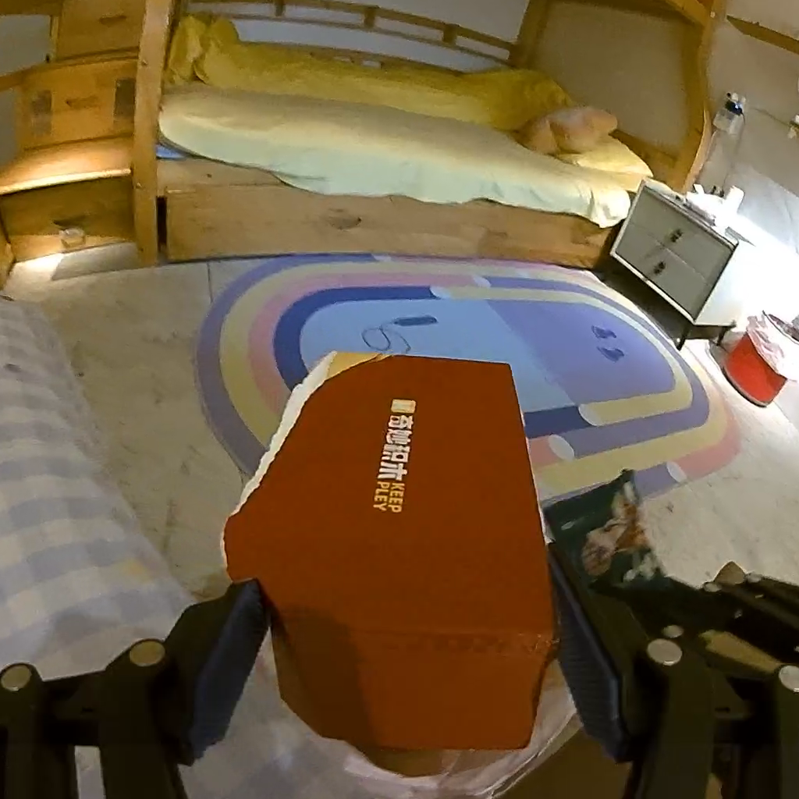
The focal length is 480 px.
Q: Hey, how wide's the red-brown cardboard box?
[A] 1.2 in [B] 0.8 in [C] 2.9 in [D] 1.9 in
A: [C] 2.9 in
Q: Can you tell me whether the red-brown cardboard box or the rainbow rug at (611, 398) is closer to the camera?
[A] the rainbow rug [B] the red-brown cardboard box
A: [B] the red-brown cardboard box
